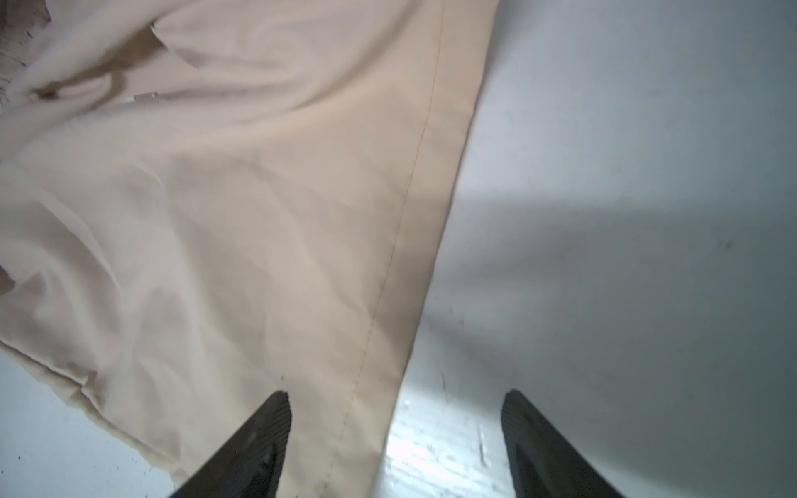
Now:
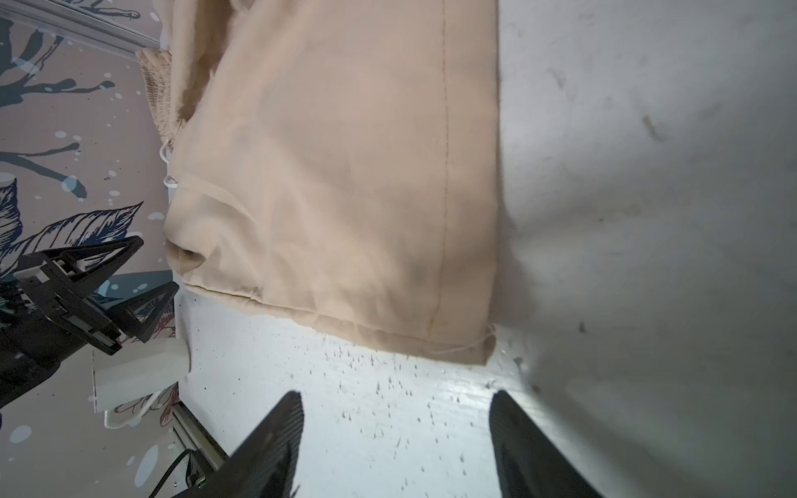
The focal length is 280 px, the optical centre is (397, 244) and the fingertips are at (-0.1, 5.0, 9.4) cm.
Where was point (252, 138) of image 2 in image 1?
[148, 204]
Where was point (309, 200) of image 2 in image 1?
[204, 340]
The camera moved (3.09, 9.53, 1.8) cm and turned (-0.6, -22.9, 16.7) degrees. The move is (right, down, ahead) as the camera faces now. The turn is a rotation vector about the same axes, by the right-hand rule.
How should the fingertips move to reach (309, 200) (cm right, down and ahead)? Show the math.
In image 1: (204, 340)
Lens distortion: small
Corrected for the turn = (204, 340) rotated by (0.6, 22.9, -16.7) degrees = (366, 352)
Disparity in y = 352 - 200 = 152 px
Pixels from centre = 352 - 244 = 108 px
Depth = (focal length * move down - pixels from centre * move ahead) / disparity = (280 * 9.53 - 108 * 1.8) / 152 = (2668.4 - 194.4) / 152 = 2474 / 152 = 16.3 cm
Right of the camera ~ -5.2 cm
Down from the camera ~ -2.4 cm
Offset = (right, down, depth) - fingertips = (-5.2, -2.4, 16.3) - (-0.1, 5.0, 9.4) = (-5.1, -7.4, 6.9) cm
If I closed now, would that point be between the fingertips? no
